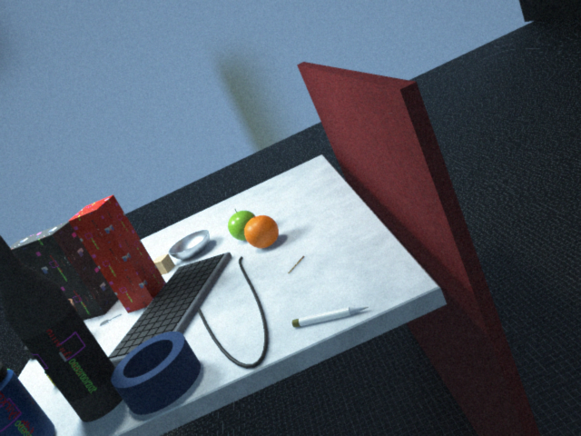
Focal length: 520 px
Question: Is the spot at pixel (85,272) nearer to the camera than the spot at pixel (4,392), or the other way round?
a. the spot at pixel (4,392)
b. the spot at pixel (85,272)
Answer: a

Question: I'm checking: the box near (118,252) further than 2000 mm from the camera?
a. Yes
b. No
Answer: b

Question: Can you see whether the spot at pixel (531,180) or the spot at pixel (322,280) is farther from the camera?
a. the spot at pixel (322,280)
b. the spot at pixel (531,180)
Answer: b

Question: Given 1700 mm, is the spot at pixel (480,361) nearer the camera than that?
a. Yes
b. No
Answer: a

